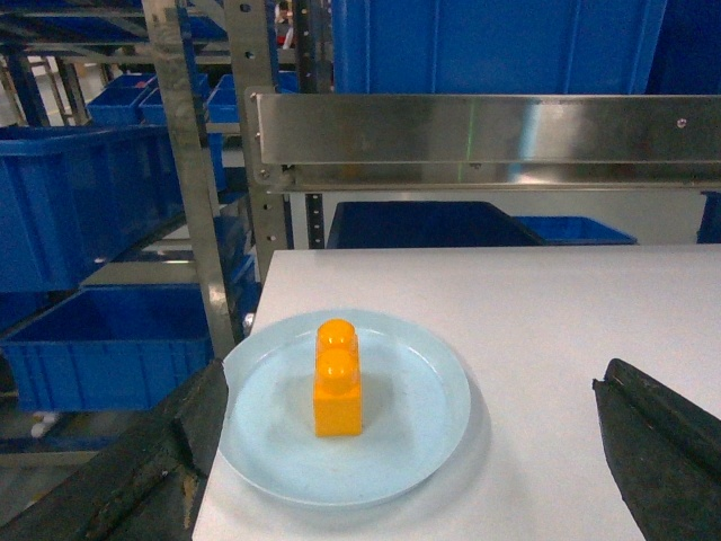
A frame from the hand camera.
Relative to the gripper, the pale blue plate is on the right.
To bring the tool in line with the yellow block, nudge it left.
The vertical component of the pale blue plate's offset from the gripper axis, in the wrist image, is 174mm down.
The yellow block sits 286mm from the camera.
